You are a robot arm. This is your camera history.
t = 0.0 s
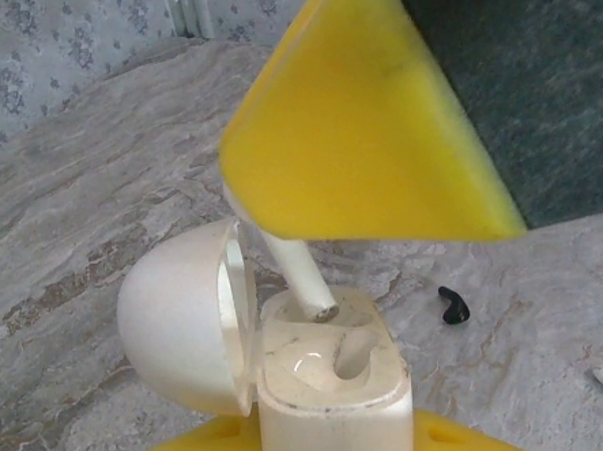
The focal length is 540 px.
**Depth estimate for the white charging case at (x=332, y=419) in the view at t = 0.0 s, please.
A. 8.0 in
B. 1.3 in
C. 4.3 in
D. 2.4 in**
D

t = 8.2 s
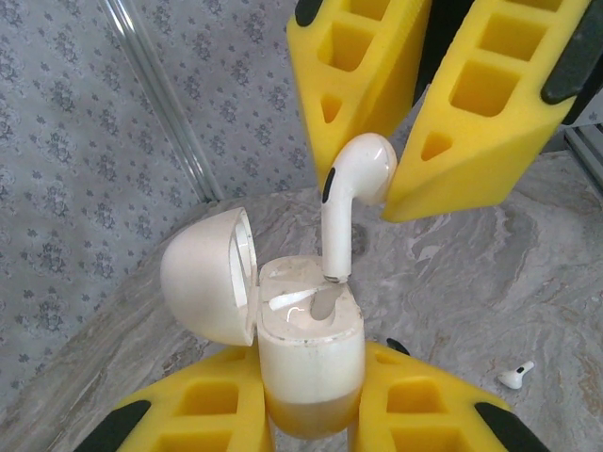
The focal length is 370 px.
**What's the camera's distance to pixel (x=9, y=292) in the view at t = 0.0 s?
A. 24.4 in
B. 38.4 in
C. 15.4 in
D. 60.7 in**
C

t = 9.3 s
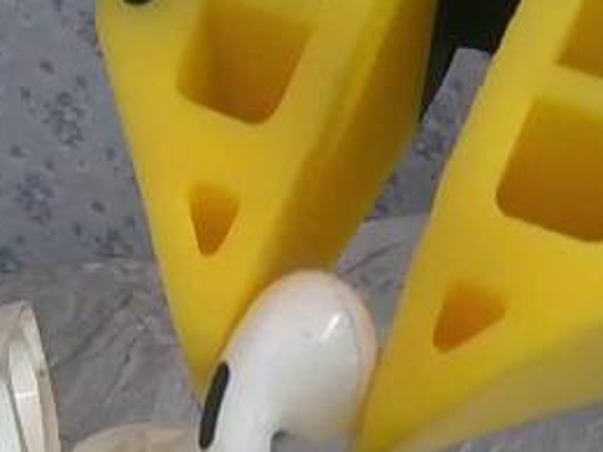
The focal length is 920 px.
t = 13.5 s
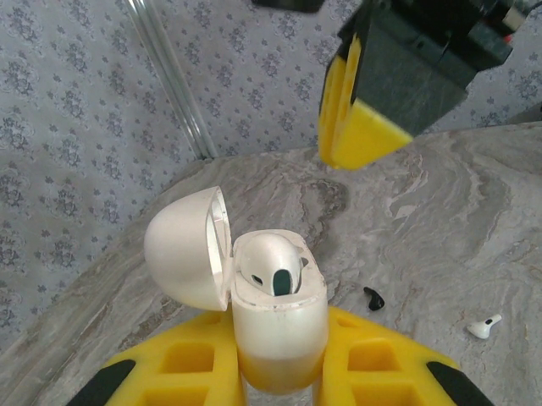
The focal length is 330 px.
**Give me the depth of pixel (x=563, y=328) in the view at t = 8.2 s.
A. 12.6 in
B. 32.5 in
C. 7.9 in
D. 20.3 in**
A

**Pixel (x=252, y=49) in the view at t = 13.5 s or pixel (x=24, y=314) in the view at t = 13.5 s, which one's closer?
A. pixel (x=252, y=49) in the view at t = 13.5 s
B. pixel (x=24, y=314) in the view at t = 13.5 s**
B

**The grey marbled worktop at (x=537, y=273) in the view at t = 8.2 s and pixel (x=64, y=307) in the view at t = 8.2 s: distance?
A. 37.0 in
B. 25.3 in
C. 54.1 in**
B

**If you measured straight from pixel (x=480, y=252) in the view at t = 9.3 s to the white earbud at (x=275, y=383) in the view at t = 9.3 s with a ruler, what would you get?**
0.8 in

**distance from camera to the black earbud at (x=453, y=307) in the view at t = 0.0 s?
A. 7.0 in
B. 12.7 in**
B

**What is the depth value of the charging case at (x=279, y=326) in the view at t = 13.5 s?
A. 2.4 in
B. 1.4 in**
A

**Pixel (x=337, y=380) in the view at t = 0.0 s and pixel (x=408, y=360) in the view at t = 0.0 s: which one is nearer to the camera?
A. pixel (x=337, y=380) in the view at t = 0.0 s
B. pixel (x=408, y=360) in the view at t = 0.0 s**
A

